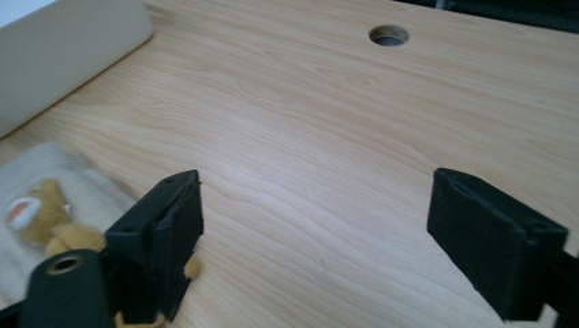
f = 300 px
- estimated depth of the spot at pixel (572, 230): 22 cm
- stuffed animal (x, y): (43, 205)
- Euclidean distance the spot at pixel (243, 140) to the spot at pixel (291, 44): 17 cm
